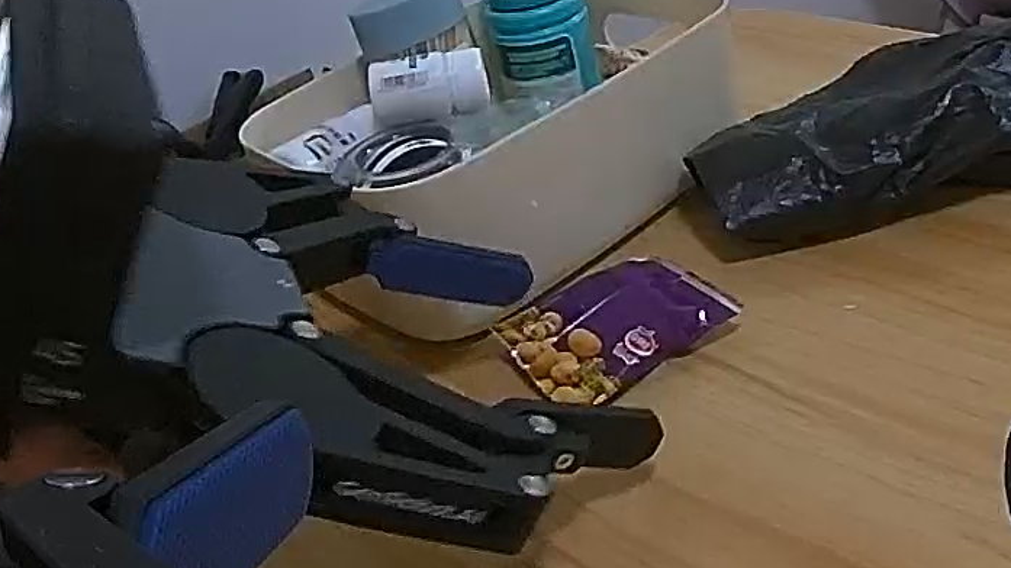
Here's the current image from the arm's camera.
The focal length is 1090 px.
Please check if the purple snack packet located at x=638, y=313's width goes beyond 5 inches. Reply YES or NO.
NO

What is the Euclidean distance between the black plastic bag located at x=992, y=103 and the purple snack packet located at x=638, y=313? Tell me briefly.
Looks like 5.9 inches.

